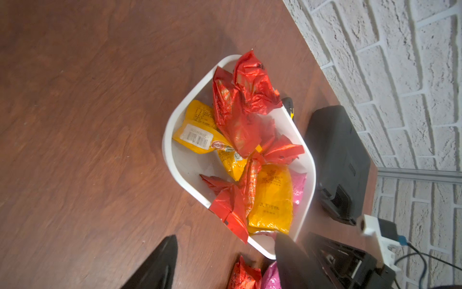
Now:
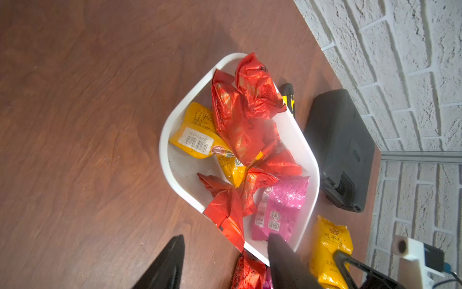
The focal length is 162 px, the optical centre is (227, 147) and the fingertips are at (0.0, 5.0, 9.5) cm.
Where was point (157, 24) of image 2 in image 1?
[171, 39]
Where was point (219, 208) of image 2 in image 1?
[223, 204]
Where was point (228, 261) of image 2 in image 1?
[225, 265]
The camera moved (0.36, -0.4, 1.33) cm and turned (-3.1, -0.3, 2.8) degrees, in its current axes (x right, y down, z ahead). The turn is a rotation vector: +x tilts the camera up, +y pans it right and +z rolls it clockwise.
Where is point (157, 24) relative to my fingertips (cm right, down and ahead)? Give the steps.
Same point in image 1: (171, 39)
Lens distortion: small
Corrected for the turn = (171, 39) rotated by (3.1, 0.3, -2.8) degrees = (164, 29)
Parallax in x = 164 - 157 = 7 px, too small to triangulate
Depth ~ 18.8 cm
Right of the camera ~ -8.2 cm
Down from the camera ~ -13.4 cm
Offset = (right, down, depth) - fingertips = (-8.2, -13.4, 18.8) - (0.0, 5.0, 9.5) = (-8.2, -18.4, 9.3) cm
If I closed now, would that point be between the fingertips? no
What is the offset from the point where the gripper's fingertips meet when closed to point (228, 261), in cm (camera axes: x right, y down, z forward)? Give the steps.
Same point in image 1: (225, 265)
Lens distortion: small
Corrected for the turn = (225, 265) rotated by (3.1, 0.3, -2.8) degrees = (231, 252)
Parallax in y = 252 - 261 = -9 px, too small to triangulate
Depth ~ 25.2 cm
Right of the camera ~ 0.1 cm
Down from the camera ~ 16.5 cm
Offset = (right, down, depth) - fingertips = (0.1, 16.5, 25.2) - (0.0, 5.0, 9.5) = (0.1, 11.5, 15.7) cm
If I closed now, would that point be between the fingertips? no
